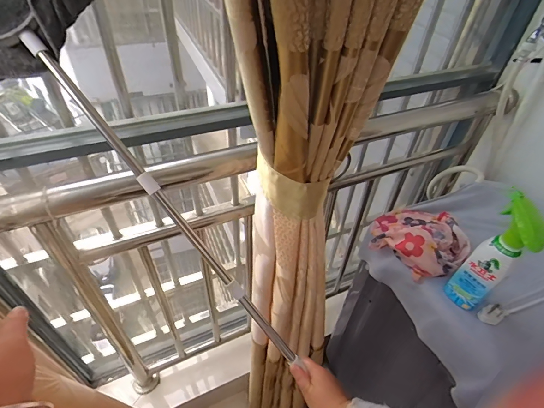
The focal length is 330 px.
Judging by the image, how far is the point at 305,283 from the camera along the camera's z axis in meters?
0.572

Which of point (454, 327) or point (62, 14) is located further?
point (454, 327)

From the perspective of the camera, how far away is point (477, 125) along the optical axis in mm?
956

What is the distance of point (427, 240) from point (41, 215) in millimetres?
705

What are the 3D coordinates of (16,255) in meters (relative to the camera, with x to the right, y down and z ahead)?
(-0.620, 0.125, 0.829)

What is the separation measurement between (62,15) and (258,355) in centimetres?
77.8

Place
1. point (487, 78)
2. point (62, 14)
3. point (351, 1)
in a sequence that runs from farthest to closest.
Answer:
1. point (487, 78)
2. point (62, 14)
3. point (351, 1)

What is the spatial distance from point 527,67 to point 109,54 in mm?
1048

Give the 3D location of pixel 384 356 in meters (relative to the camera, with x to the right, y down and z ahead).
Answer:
(0.483, 0.652, 1.397)

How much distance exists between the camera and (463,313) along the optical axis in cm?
61.2

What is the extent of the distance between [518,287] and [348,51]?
0.613 meters

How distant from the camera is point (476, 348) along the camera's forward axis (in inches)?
22.77

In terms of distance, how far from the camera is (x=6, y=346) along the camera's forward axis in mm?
313

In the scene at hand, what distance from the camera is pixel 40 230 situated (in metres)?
0.601

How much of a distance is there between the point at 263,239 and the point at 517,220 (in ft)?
1.309

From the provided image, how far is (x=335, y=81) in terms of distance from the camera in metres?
0.331

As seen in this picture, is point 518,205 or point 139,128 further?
point 139,128

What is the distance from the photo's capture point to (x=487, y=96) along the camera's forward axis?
0.919 m

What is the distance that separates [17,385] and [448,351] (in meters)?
0.649

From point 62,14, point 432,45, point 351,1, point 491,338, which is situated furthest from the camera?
point 432,45

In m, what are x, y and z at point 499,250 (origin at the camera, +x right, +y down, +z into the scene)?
(0.370, 0.076, 0.520)

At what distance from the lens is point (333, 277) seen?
1471mm

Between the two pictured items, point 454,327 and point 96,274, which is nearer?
point 454,327
